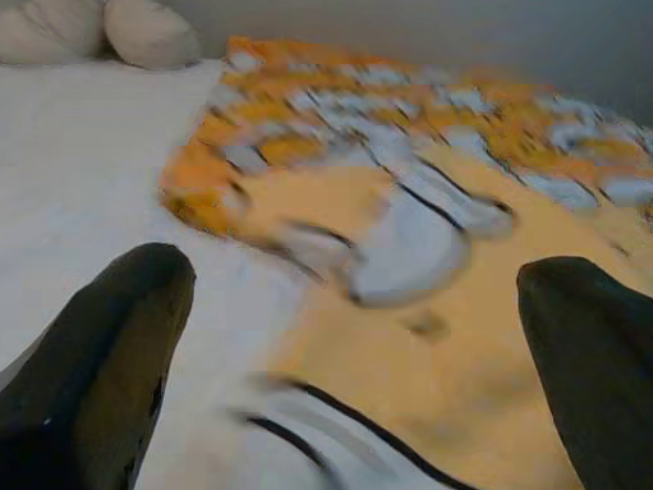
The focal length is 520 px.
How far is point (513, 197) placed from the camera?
1.327 ft

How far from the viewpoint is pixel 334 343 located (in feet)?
1.06

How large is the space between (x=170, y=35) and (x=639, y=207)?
3.120ft

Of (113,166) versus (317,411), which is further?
(113,166)

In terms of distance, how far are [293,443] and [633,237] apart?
0.41m

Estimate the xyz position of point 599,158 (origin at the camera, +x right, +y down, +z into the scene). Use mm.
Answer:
(409, -130, 784)

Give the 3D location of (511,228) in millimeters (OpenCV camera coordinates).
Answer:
(133, -12, 376)

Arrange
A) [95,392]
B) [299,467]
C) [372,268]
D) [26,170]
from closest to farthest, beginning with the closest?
1. [95,392]
2. [299,467]
3. [372,268]
4. [26,170]

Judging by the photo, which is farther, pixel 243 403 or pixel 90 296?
pixel 243 403

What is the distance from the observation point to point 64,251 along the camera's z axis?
1.456ft

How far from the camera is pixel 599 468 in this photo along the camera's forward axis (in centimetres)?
7.9

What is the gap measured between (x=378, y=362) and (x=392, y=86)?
869 mm

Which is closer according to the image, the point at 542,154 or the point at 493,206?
the point at 493,206

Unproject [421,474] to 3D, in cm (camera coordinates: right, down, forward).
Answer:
(4.9, 11.8, 27.3)

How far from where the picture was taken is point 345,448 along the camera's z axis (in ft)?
0.91

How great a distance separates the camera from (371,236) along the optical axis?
386 mm

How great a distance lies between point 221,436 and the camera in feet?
0.98

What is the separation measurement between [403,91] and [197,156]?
556 mm

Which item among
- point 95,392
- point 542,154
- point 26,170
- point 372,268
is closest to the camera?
point 95,392

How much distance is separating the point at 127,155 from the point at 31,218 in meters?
0.19

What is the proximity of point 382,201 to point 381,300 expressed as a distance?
4.24 inches

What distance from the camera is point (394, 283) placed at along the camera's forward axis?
0.35m

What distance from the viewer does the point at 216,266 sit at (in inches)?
17.26
